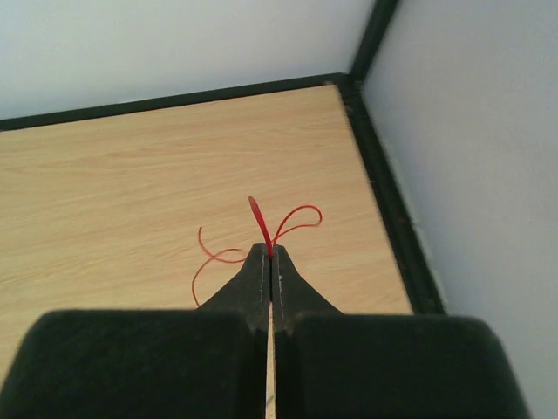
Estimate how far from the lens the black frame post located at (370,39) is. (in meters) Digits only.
0.555
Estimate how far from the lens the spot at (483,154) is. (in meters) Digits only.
0.398
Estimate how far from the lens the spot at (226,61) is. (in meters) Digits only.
0.562
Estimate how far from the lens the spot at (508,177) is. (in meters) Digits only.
0.369
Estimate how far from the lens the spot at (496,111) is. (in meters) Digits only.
0.368
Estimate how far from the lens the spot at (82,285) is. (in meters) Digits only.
0.462
